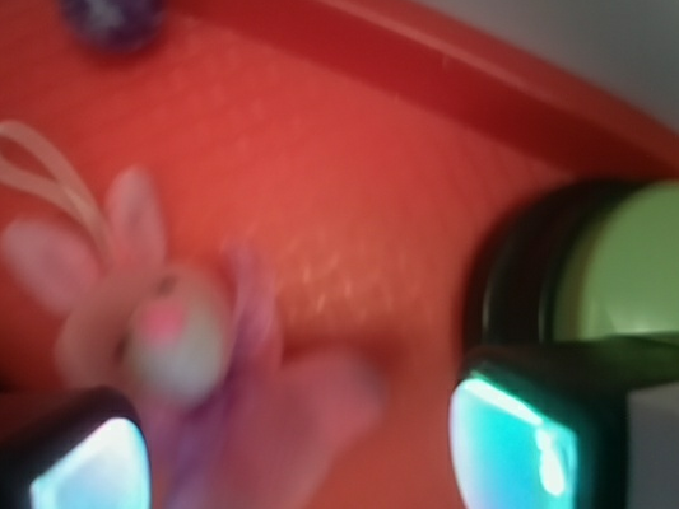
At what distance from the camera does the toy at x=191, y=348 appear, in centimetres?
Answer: 6.9 cm
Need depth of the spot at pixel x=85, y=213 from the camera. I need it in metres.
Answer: 0.098 m
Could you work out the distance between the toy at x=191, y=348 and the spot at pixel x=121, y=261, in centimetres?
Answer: 4.3 cm
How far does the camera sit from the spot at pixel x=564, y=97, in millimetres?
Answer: 116 mm
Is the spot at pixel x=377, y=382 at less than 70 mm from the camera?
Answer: No
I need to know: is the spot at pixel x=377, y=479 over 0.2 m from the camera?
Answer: No
